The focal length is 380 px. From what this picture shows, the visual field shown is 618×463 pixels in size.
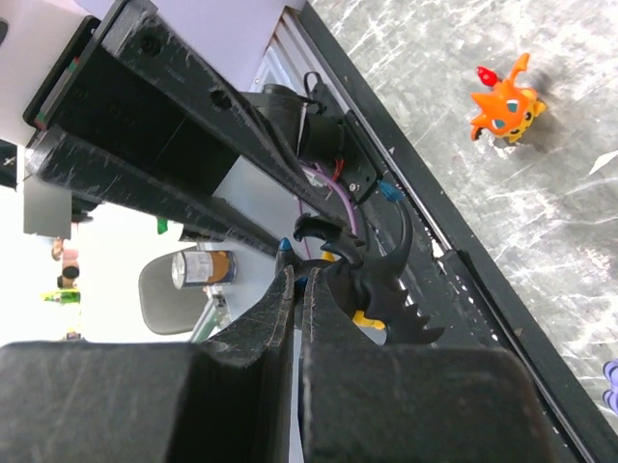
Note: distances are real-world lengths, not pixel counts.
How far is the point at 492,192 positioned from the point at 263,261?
433mm

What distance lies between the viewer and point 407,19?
433 millimetres

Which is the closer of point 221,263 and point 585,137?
point 585,137

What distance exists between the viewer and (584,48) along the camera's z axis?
0.289m

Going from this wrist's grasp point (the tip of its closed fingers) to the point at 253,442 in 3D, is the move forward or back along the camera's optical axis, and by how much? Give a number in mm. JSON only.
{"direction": "back", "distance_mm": 86}

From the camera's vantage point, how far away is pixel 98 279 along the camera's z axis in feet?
7.070

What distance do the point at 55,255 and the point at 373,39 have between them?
8.511 ft

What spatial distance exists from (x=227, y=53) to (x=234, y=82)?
0.199 feet

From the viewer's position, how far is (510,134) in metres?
0.298

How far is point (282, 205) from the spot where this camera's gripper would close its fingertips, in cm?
49.1

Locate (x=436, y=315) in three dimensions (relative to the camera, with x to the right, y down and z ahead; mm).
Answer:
(124, 89, 388)

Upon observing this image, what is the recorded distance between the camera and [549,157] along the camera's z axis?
0.307 m

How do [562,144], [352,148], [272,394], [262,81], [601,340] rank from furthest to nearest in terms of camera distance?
[262,81] → [352,148] → [562,144] → [601,340] → [272,394]

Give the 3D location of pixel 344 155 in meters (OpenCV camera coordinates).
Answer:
(0.037, -0.098, 0.505)

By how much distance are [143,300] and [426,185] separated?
1398 mm

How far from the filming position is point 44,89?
0.144 meters

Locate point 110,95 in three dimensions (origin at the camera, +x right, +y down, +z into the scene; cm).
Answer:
(-8.3, -5.4, 15.1)

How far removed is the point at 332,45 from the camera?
0.548 meters

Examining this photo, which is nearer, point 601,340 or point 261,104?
point 601,340

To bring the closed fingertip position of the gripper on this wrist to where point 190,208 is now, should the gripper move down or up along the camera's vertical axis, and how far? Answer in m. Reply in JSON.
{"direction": "up", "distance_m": 0.028}

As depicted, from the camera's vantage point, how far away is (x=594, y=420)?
0.280 m

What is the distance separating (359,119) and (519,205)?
24.4 centimetres

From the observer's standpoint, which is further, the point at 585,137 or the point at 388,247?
the point at 388,247

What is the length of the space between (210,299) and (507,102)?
28.22 inches

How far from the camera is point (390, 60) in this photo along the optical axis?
45.3cm

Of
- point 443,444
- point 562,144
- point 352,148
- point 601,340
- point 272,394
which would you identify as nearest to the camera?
point 443,444

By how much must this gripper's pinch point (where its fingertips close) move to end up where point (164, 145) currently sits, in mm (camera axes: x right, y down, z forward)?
(-67, -59, 31)
